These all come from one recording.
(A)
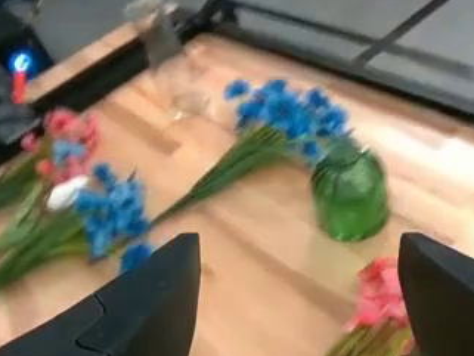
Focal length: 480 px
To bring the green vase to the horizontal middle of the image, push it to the left.
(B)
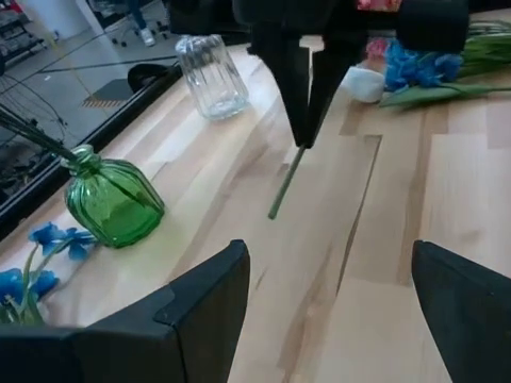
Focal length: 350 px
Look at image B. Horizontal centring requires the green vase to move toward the right.
